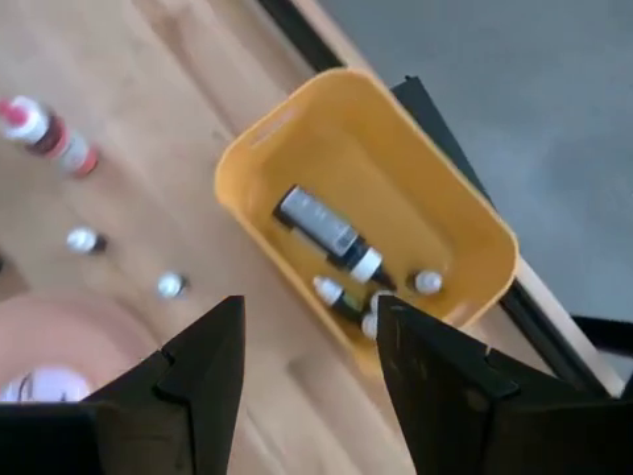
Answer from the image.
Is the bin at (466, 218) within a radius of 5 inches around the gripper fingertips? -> No.
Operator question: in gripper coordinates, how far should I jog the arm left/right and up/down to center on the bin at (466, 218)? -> Right: 5.4 inches, down: 1.8 inches.
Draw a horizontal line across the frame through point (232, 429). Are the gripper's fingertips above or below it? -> Above.
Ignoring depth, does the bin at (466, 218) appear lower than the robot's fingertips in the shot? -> No.
